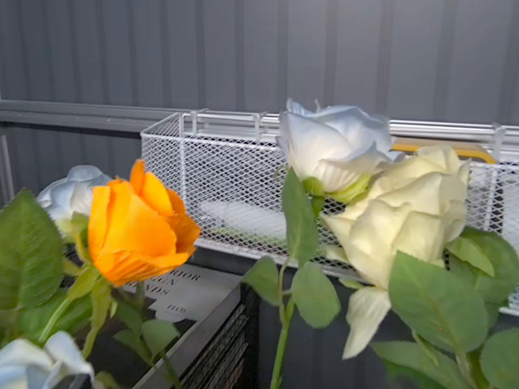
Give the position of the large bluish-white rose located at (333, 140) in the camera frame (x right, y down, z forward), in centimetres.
(5.4, -2.0, 22.0)
